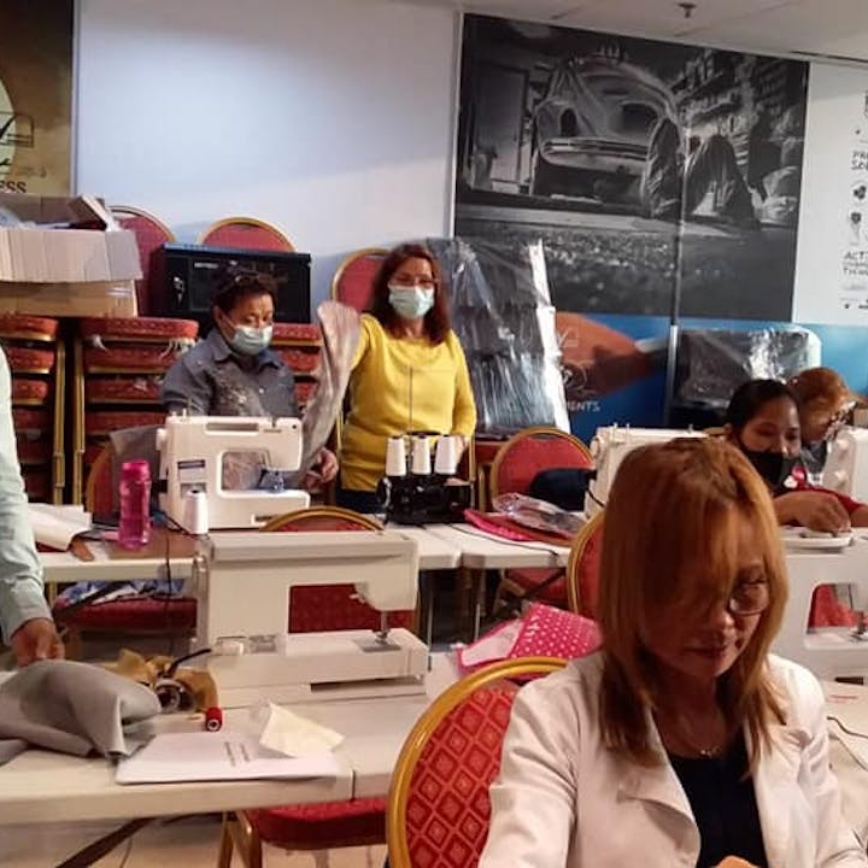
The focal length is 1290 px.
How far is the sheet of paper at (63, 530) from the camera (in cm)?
310.9
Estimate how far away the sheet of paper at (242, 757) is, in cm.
180.0
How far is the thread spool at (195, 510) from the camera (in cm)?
278.1
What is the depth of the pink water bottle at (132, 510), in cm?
297.1
